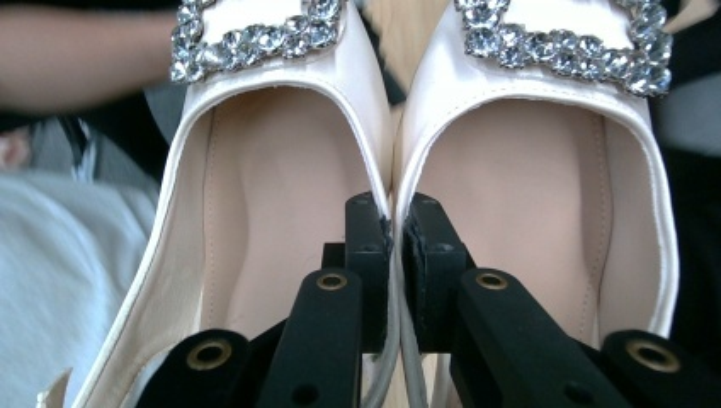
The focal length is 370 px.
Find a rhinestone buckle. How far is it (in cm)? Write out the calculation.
Pixel: (577, 56)
Edges: (465, 48), (670, 48)
Size in pixels = 670 - 465 = 205 px
Real size ≈ 5.0 cm
Depth = focal length · real size / size in pixels = 370 · 5.0 / 205 = 9.0 cm
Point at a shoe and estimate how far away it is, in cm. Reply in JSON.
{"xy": [526, 148], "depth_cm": 14.0}
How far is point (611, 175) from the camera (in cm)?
12.4
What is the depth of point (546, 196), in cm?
13.7
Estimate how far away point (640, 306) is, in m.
0.10
